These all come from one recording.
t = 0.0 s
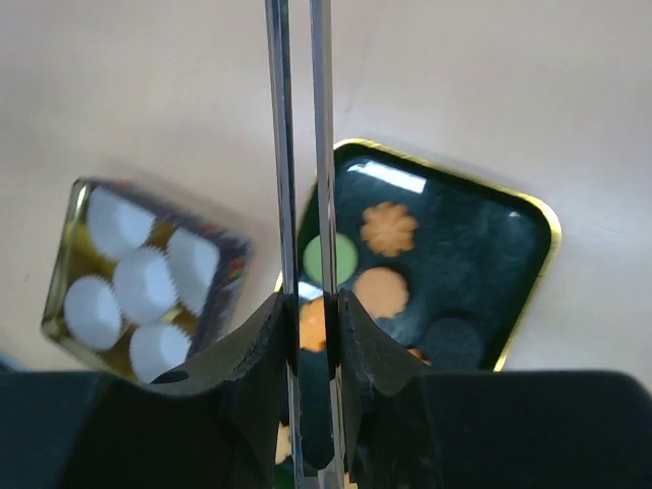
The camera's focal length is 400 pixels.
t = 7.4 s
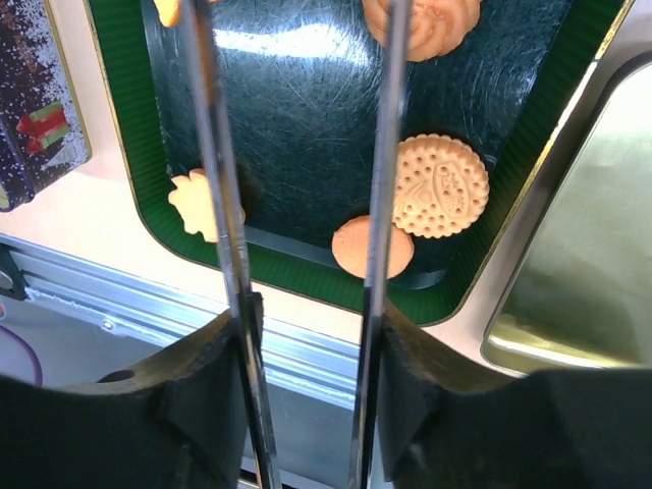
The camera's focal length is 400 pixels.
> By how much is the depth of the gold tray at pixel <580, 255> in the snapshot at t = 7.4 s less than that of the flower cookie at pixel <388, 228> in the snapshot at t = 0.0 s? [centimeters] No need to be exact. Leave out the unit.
13
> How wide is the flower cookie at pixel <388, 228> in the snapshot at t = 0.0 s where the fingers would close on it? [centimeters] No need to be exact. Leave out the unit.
4
